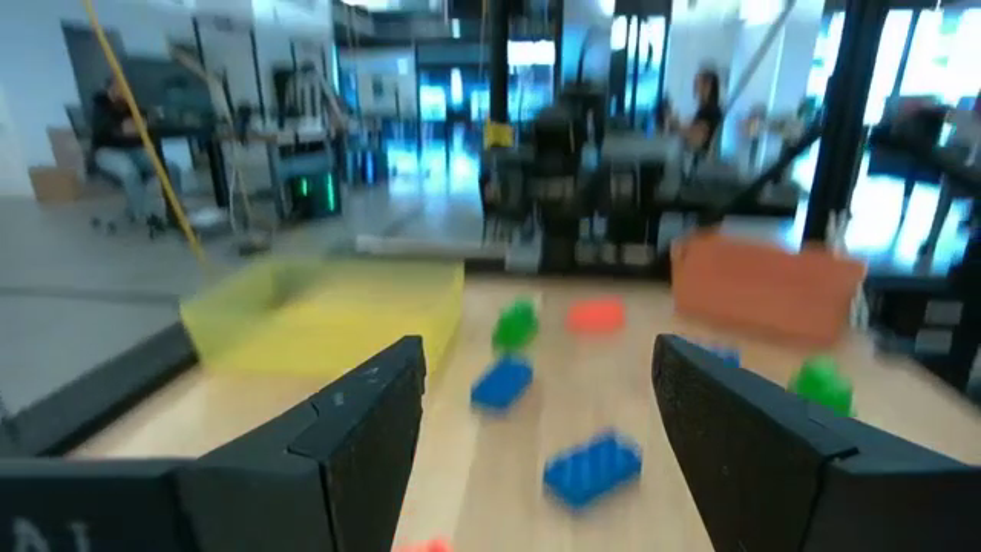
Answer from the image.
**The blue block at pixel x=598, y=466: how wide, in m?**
0.034

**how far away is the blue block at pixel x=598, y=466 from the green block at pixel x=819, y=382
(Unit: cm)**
21.3

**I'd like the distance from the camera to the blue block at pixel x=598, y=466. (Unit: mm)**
331

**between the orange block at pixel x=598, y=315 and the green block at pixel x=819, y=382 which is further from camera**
orange block

